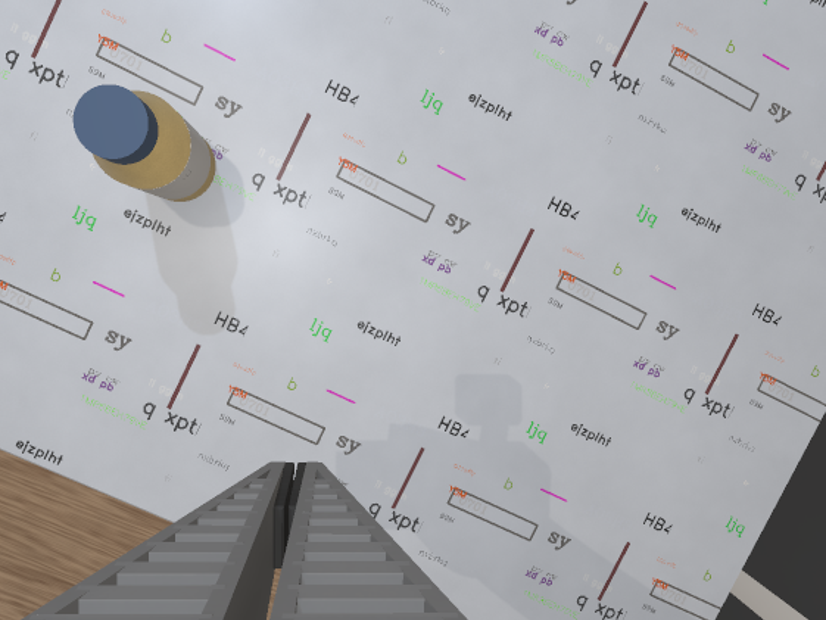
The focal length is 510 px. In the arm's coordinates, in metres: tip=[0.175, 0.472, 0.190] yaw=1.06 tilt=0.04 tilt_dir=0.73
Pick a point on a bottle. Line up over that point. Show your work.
Bottle: at (143, 143)
Where the gripper would land: (311, 348)
Gap right in the picture ≈ -0.068 m
Gap up in the picture ≈ 0.103 m
Picture right, in the arm's axes = (cos(yaw), sin(yaw)) = (cos(1.06), sin(1.06)) = (0.489, 0.872)
Picture up, in the arm's axes = (-sin(yaw), cos(yaw)) = (-0.872, 0.489)
Move = gap right * picture right + gap up * picture up = -0.068 * (0.489, 0.872) + 0.103 * (-0.872, 0.489) = (-0.123, -0.009) m
Target = tip + move = (0.175, 0.472) + (-0.123, -0.009) = (0.052, 0.463) m
Length of the move = sqrt((-0.123)^2 + (-0.009)^2) = 0.123 m
Lined up to begin with (within 0.02 m)? 0.123 >= 0.02, so no
